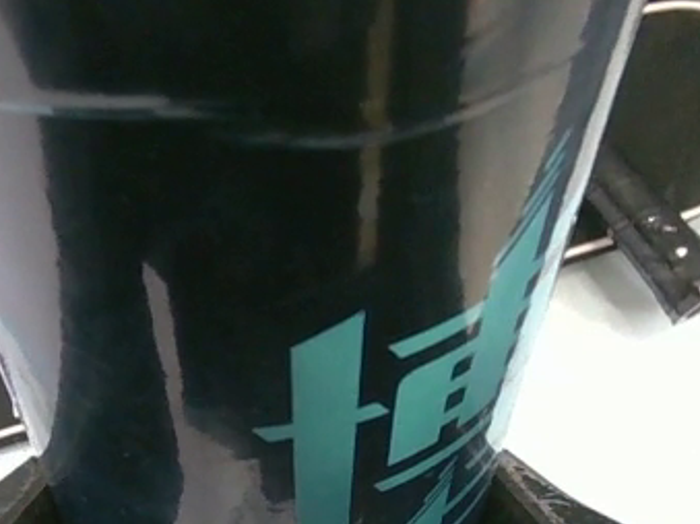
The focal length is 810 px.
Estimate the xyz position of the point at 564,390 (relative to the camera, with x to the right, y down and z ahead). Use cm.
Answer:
(9.3, 5.7, 35.4)

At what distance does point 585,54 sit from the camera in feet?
0.223

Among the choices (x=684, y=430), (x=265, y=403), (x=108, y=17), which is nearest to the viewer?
(x=108, y=17)

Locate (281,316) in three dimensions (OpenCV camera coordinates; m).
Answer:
(-0.006, 0.005, 0.072)

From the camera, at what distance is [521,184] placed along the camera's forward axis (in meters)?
0.073

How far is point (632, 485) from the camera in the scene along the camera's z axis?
334 mm

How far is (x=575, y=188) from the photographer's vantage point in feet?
0.269

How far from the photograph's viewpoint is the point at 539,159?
0.237 feet

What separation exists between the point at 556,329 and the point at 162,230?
1.045 feet

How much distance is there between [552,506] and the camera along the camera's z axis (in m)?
0.105

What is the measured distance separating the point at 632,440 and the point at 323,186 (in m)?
0.312

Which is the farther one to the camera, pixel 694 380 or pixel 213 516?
pixel 694 380

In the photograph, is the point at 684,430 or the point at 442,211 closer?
the point at 442,211

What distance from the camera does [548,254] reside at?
0.085 meters

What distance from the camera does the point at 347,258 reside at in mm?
69

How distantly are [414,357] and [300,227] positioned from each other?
0.021m

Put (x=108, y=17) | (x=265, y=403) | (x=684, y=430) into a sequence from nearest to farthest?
(x=108, y=17), (x=265, y=403), (x=684, y=430)

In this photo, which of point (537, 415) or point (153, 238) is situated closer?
point (153, 238)

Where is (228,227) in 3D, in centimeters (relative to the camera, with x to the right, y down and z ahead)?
(-1.0, -0.3, 6.6)

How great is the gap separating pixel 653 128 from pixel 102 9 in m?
0.349

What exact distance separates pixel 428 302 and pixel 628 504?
0.294 meters

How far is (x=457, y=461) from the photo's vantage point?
0.319 feet
